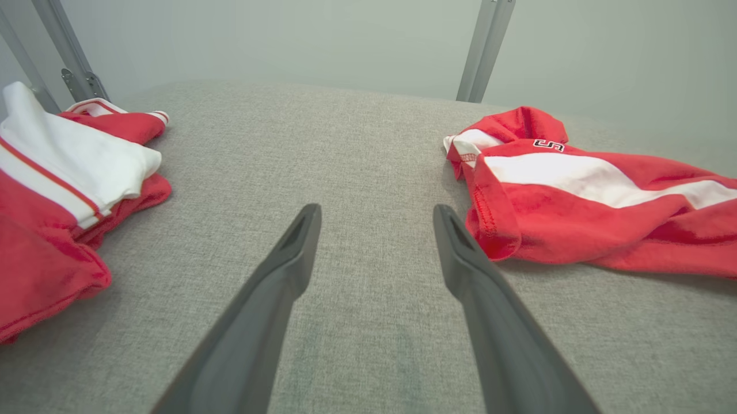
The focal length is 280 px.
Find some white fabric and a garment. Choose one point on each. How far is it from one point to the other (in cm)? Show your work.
White fabric: pixel (584, 176), depth ~ 18.9 cm
Garment: pixel (623, 211), depth ~ 18.4 cm
Difference across the image ~ 3.4 cm
Depth difference = 18.9 - 18.4 = 0.5 cm
Straight-line distance = sqrt(difference across the image**2 + depth difference**2) = sqrt(3.4**2 + 0.5**2) = 3.4 cm
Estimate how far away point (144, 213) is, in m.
0.193
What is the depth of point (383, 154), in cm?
26.0
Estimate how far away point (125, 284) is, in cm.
15.7
